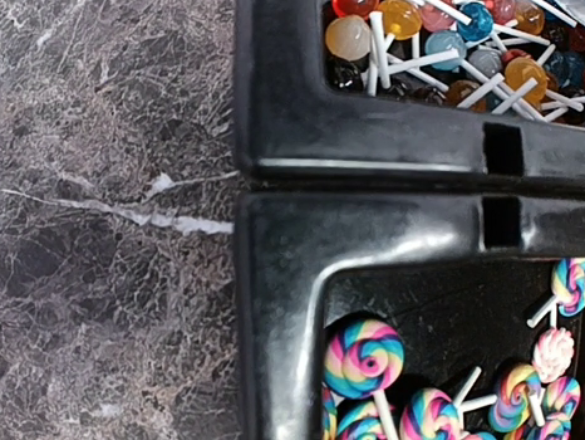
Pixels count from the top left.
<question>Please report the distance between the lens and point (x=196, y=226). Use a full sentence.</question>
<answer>The range from the camera to point (x=196, y=226) is 161 millimetres.</answer>
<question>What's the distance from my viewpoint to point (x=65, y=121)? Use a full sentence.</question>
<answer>Looking through the camera, point (x=65, y=121) is about 162 millimetres away.</answer>
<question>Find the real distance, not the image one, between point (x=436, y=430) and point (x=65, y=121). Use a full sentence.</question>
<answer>A straight line from point (x=436, y=430) to point (x=65, y=121) would be 184 millimetres long.</answer>
